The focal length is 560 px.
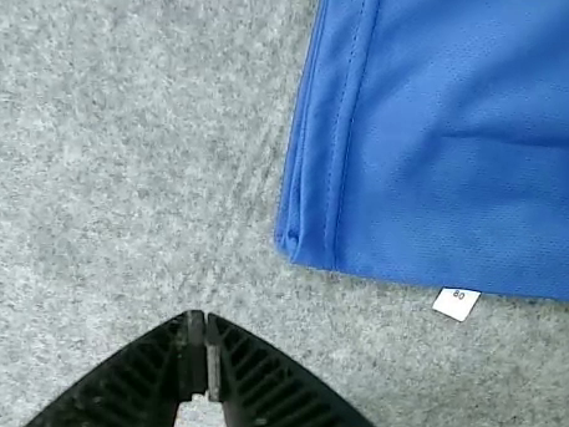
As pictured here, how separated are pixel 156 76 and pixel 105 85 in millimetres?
21

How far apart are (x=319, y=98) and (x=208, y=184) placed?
0.181ft

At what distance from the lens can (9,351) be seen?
9.47 inches

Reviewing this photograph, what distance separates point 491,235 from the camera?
0.730 feet

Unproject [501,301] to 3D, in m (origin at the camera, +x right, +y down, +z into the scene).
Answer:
(0.087, 0.036, 0.237)

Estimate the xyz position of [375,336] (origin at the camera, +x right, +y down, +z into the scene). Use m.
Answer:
(0.038, 0.051, 0.239)

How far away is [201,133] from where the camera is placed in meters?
0.223

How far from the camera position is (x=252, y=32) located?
0.709 ft

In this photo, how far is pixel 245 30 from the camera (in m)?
0.216

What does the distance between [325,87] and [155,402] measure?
0.462 feet

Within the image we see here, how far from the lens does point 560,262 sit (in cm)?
22.3

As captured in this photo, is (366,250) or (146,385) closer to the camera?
(146,385)

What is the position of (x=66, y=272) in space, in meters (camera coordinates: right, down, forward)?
(-0.093, 0.025, 0.234)

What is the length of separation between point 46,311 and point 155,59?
11.8 centimetres

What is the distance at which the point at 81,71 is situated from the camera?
0.218m

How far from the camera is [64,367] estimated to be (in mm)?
243

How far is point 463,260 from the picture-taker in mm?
224

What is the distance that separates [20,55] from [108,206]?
6.8cm

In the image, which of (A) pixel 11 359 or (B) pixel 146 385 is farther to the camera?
(A) pixel 11 359

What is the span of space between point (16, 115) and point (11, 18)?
37 millimetres
